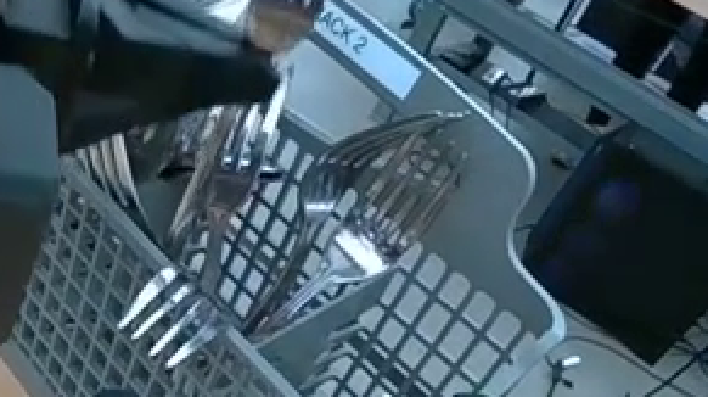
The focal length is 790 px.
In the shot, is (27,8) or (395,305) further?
(395,305)

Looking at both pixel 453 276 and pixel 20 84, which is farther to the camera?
pixel 453 276

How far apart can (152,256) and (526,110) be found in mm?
2788

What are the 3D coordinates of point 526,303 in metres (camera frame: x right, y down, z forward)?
(0.059, 0.037, 0.286)

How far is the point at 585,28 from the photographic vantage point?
10.362 ft

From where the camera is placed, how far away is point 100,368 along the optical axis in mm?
303

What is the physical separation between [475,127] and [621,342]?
2285mm

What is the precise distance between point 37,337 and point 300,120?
14.8cm

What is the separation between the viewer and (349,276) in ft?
0.997

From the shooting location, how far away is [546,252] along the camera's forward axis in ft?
8.055

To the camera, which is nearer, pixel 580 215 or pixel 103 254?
pixel 103 254

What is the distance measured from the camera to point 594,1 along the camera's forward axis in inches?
122.49

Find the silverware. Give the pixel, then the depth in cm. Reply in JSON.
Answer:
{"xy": [354, 254], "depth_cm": 30.6}

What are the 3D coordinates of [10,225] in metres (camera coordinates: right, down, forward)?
(-0.063, 0.005, 0.136)

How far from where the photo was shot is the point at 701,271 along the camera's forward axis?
2.249m

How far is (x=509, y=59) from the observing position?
304.6cm

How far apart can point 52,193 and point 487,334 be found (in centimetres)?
19.6

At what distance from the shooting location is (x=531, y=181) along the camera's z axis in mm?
280
